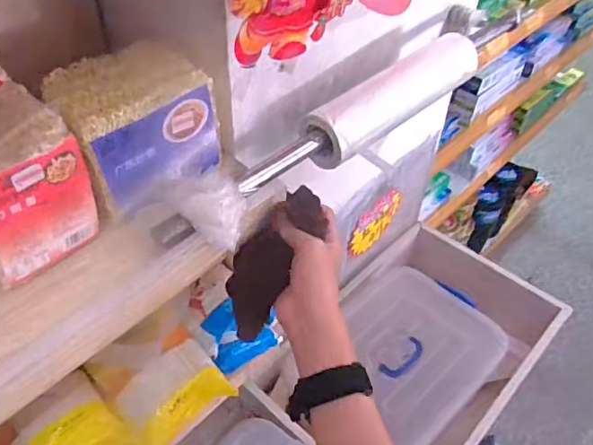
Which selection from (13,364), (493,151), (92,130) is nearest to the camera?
(13,364)

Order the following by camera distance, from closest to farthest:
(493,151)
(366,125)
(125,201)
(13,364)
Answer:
(13,364) → (125,201) → (366,125) → (493,151)

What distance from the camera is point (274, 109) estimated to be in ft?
1.895

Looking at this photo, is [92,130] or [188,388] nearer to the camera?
[92,130]

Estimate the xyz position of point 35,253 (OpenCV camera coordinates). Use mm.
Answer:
(-214, 25, 409)

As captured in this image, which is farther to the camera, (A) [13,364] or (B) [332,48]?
(B) [332,48]

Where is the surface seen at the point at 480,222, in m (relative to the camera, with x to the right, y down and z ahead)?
(0.612, -0.001, 1.773)

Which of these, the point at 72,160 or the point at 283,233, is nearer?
the point at 72,160

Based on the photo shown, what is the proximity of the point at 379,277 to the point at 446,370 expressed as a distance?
0.235 metres

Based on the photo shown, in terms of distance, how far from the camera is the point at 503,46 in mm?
1113

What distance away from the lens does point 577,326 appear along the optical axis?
80.68 inches

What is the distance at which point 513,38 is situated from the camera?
3.719 ft

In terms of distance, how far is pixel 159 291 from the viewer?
43.6 centimetres

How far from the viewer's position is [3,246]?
381 mm

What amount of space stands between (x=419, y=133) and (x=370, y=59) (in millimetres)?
305

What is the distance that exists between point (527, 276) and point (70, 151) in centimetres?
199.4

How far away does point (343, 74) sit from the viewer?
25.88 inches

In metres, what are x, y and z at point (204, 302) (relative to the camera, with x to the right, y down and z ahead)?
(-0.117, 0.101, 0.645)

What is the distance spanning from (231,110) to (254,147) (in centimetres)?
6.8

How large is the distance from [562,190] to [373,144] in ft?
7.803

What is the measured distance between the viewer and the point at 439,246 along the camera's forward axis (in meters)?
1.262

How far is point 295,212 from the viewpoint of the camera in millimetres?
516

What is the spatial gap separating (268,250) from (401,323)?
531mm
